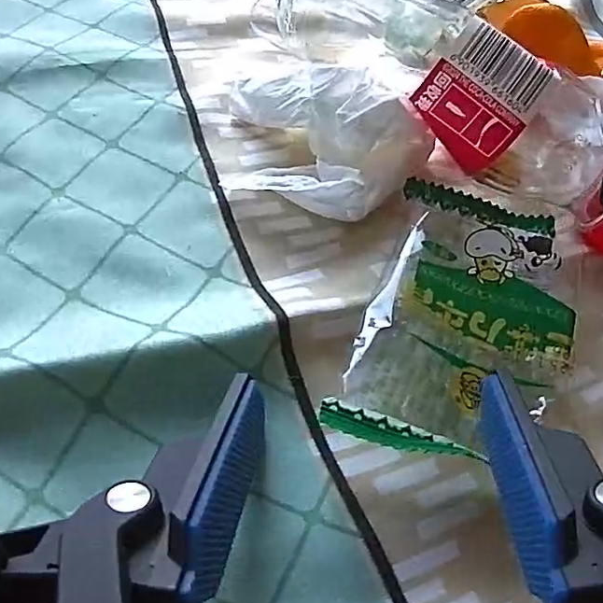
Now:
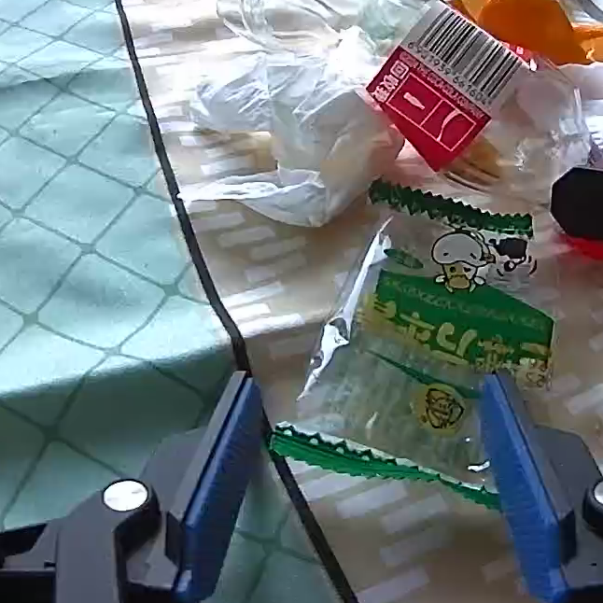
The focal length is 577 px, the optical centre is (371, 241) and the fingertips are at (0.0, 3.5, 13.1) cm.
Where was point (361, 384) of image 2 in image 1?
[398, 365]
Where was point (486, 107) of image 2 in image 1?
[522, 116]
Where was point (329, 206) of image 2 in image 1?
[367, 202]
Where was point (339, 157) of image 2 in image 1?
[377, 156]
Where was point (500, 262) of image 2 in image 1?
[528, 258]
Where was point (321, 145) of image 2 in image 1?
[360, 144]
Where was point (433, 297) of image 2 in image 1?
[466, 287]
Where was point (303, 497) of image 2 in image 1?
[342, 474]
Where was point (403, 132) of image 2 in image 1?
[440, 136]
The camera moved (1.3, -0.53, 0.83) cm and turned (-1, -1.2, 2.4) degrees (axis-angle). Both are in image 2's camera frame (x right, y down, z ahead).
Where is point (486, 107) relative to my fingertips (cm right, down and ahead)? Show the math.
Same point in image 1: (522, 116)
Lens distortion: small
Without the rotation = (522, 116) rotated by (1, 1.2, -2.4) degrees = (530, 98)
Parallax in x = 530 − 486 = 44 px
Pixels from centre = 530 − 371 = 159 px
Depth = (focal length × move right − pixels from centre × move ahead) / parallax = (577 × 1.3 − 159 × 0.83) / 44 = (750.1 − 131.97) / 44 = 618.13 / 44 = 14.0 cm
Right of the camera ≈ 2.9 cm
Down from the camera ≈ -3.4 cm
From the fingertips = (right, down, depth) − fingertips = (2.9, -3.4, 14.0) − (0.0, 3.5, 13.1) = (2.9, -6.9, 0.9) cm
Is that point where the fingertips would close? no
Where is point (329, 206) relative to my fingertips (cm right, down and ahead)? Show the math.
Same point in image 1: (367, 202)
Lens distortion: small
Without the rotation = (367, 202) rotated by (1, 1.2, -2.4) degrees = (377, 192)
Parallax in x = 377 − 329 = 48 px
Pixels from centre = 377 − 371 = 6 px
Depth = (focal length × move right − pixels from centre × move ahead) / parallax = (577 × 1.3 − 6 × 0.83) / 48 = (750.1 − 4.98) / 48 = 745.12 / 48 = 15.5 cm
Right of the camera = (x − centre x) × depth / focal length = (329 − 371) × 15.5 / 577 = -1.1 cm
Down from the camera = (y − centre y) × depth / focal length = (206 − 241) × 15.5 / 577 = -0.9 cm
From the fingertips = (right, down, depth) − fingertips = (-1.1, -0.9, 15.5) − (0.0, 3.5, 13.1) = (-1.1, -4.4, 2.4) cm
Is that point where the fingertips would close? no
